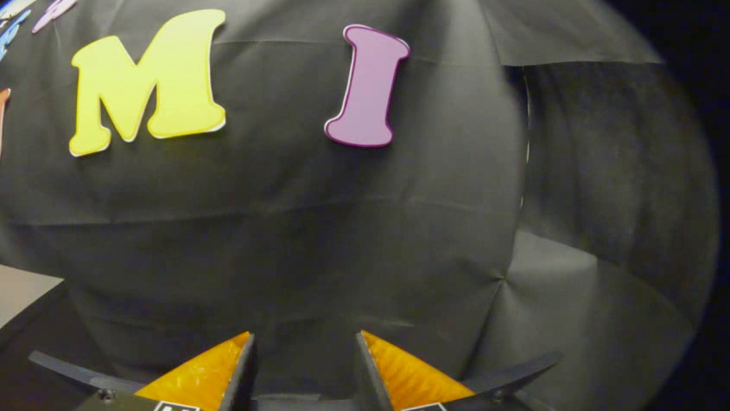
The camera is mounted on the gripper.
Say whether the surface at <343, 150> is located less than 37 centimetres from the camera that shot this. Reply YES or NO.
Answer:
NO
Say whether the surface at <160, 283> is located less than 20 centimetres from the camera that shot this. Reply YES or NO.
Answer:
NO
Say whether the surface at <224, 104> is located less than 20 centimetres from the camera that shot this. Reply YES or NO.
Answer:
NO
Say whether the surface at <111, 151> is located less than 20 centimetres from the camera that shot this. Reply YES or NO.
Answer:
NO
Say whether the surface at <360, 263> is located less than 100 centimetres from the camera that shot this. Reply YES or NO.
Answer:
YES
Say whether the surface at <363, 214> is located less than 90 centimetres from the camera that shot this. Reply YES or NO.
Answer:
YES
